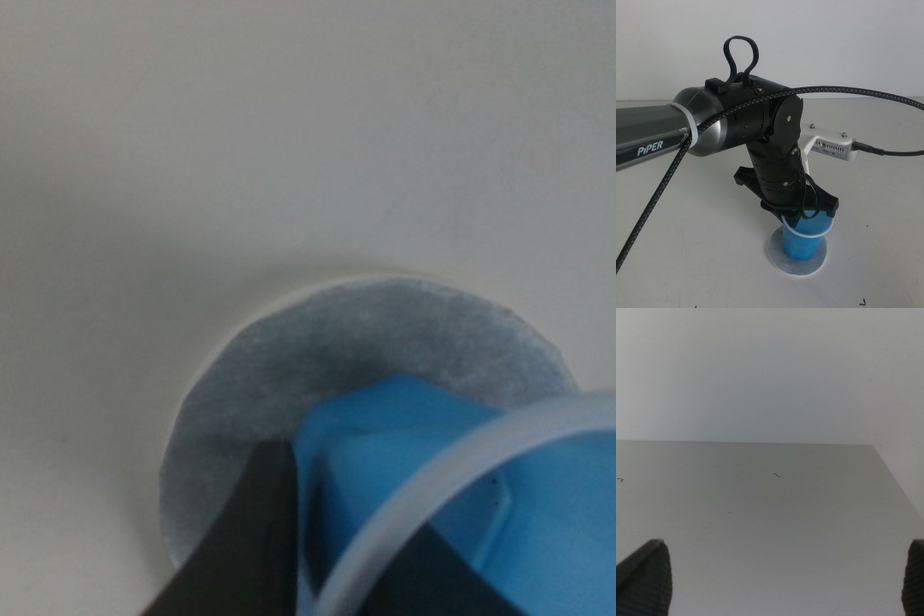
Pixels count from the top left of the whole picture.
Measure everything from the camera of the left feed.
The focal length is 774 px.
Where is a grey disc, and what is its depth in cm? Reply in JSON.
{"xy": [328, 385], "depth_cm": 14.6}
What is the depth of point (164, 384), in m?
0.147
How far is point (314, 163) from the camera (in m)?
0.147
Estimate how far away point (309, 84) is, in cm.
14.6
